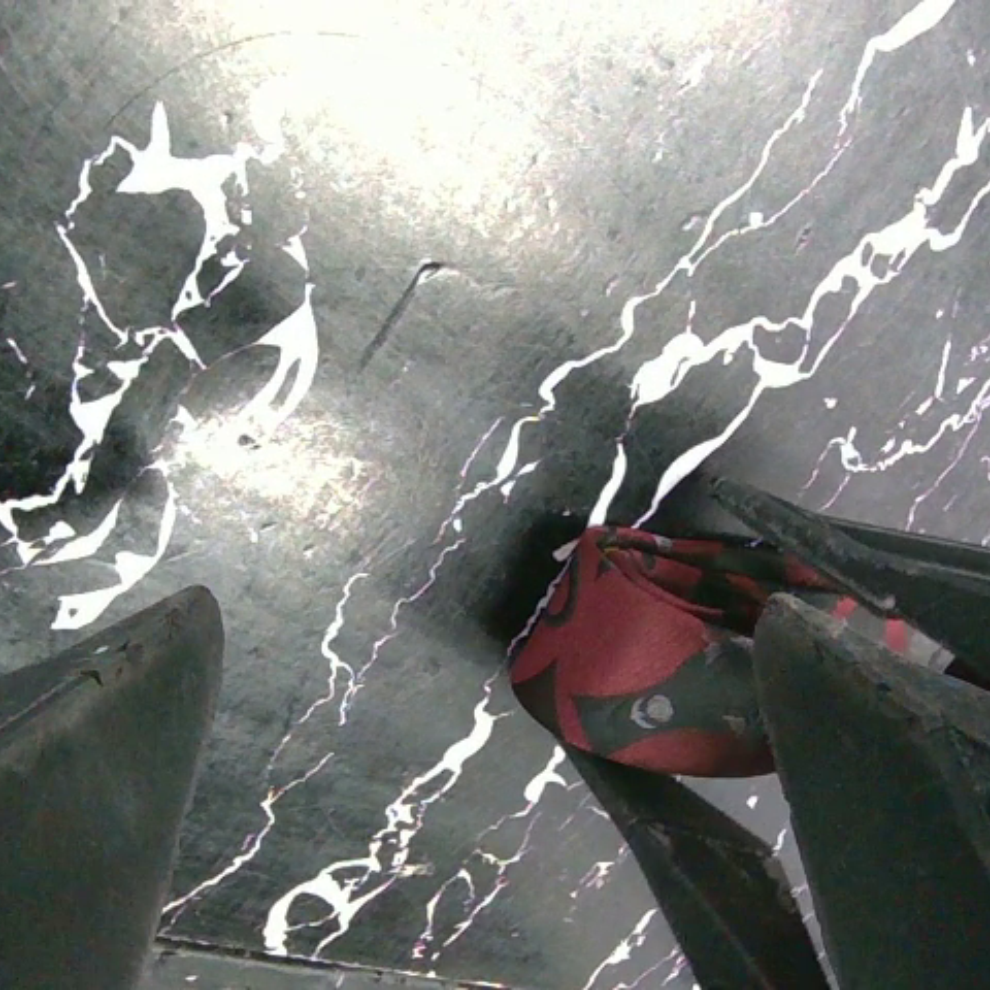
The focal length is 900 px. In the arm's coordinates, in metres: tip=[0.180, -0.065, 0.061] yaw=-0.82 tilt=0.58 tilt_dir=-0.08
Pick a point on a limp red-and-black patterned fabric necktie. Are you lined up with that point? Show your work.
Limp red-and-black patterned fabric necktie: at (634, 658)
Going straight down, the gripper lands at: (385, 486)
Offset right in the image ≈ 0.041 m
Offset up in the image ≈ -0.034 m
Image right, in the arm's axes = (cos(yaw), sin(yaw)) = (cos(-0.82), sin(-0.82)) = (0.682, -0.731)
Image up, in the arm's axes = (-sin(yaw), cos(yaw)) = (0.731, 0.682)
Move = offset right × image right + offset up × image up = 0.041 × (0.682, -0.731) + (-0.034) × (0.731, 0.682) = (0.003, -0.053) m
New position = tip + move = (0.180, -0.065) + (0.003, -0.053) = (0.183, -0.118) m
Distance to move = √(0.003² + (-0.053)²) = 0.053 m
Lined up (within 0.02 m)? 0.053 ≥ 0.02, so no
